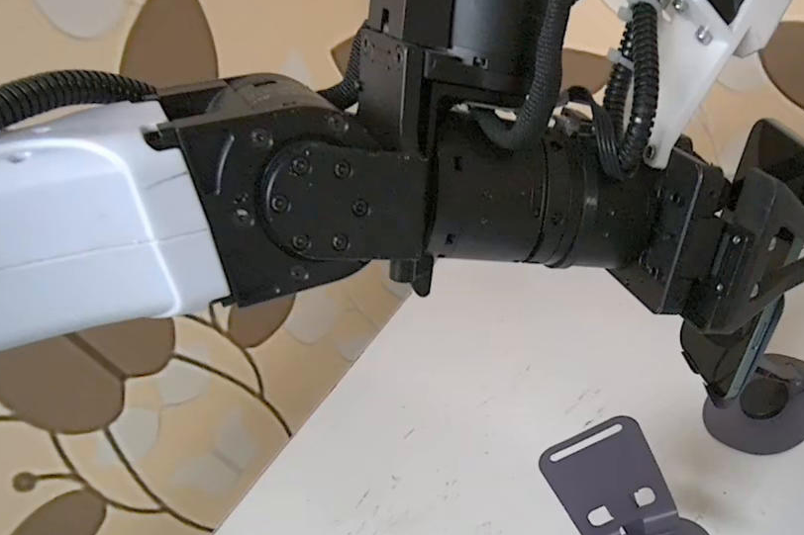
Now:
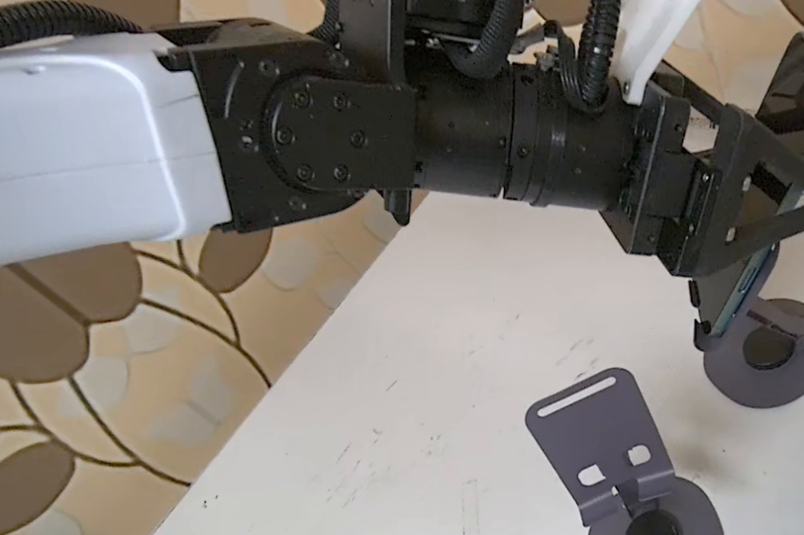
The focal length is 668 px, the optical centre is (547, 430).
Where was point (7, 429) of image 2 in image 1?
[45, 478]
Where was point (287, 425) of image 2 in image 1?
[308, 472]
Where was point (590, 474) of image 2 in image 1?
[599, 514]
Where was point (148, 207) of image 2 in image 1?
moved
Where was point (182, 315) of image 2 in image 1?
[211, 369]
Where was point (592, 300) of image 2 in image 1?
[598, 352]
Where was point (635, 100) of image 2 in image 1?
moved
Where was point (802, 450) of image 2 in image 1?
[798, 492]
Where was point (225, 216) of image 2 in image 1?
moved
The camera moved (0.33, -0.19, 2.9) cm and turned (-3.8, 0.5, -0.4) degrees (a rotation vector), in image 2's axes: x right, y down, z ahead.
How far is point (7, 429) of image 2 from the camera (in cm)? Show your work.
In image 1: (45, 478)
Lens distortion: small
With the camera's turn undone = (45, 478) rotated by (3.8, -0.5, 0.4) degrees = (37, 430)
Shift in x = 37 − 7 = 30 px
Pixels from centre = 37 − 547 = -510 px
Depth = (focal length × move right − pixels from centre × move ahead) ÷ shift = (668 × 0.33 − (-510) × 2.9) ÷ 30 = (220.44 − (-1479)) ÷ 30 = 1699.44 ÷ 30 = 56.6 cm
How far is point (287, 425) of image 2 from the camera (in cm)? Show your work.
In image 1: (308, 472)
Lens distortion: small
With the camera's turn undone = (308, 472) rotated by (3.8, -0.5, 0.4) degrees = (302, 426)
Shift in x = 302 − 287 = 15 px
Pixels from centre = 302 − 547 = -245 px
Depth = (focal length × move right − pixels from centre × move ahead) ÷ shift = (668 × 0.33 − (-245) × 2.9) ÷ 15 = (220.44 − (-710.5)) ÷ 15 = 930.94 ÷ 15 = 62.1 cm
